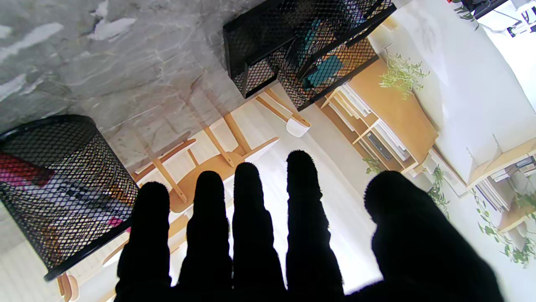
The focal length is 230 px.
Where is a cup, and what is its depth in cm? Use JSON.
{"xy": [54, 189], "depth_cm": 16.4}
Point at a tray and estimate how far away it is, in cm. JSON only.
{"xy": [301, 45], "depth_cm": 21.7}
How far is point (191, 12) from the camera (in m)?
0.159
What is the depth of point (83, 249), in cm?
15.4
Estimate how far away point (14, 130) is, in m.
0.151
